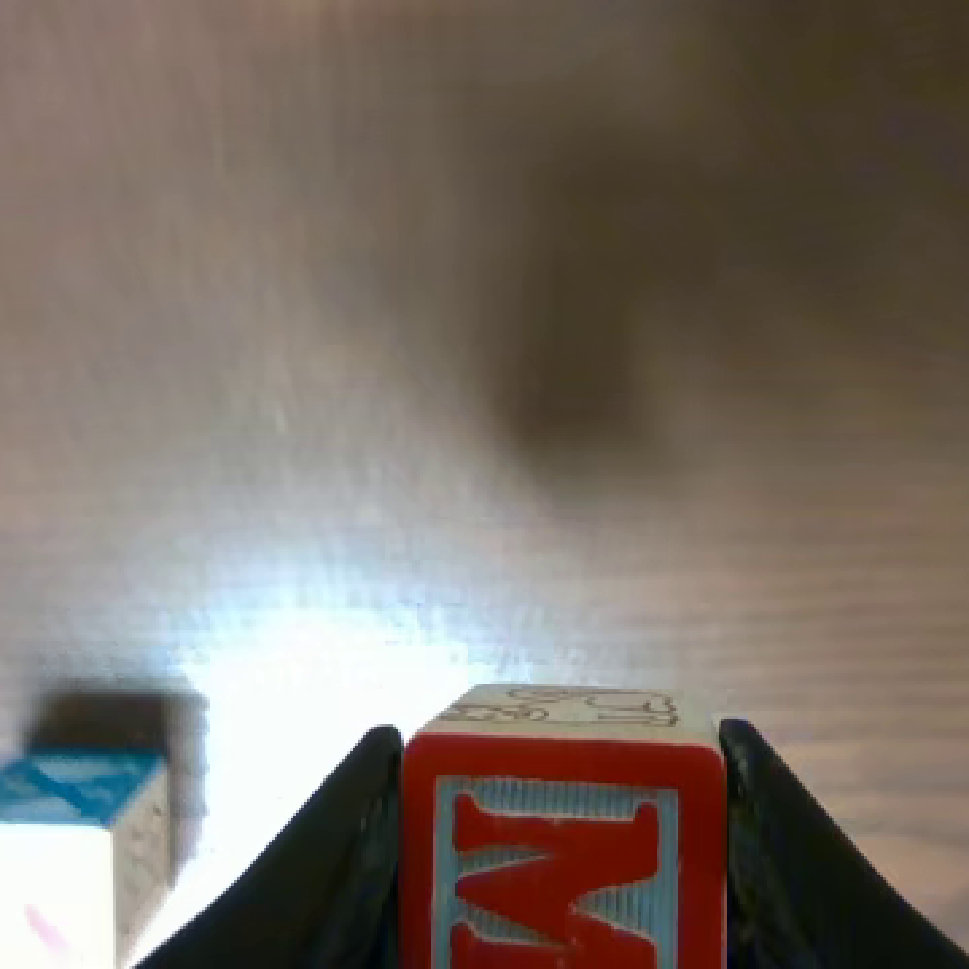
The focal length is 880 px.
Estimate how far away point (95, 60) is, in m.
0.16
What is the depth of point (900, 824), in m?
0.19
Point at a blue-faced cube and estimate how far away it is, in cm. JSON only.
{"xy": [49, 843], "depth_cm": 14.8}
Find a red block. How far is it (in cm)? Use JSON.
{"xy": [563, 873], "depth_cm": 7.5}
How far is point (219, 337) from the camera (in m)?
0.17
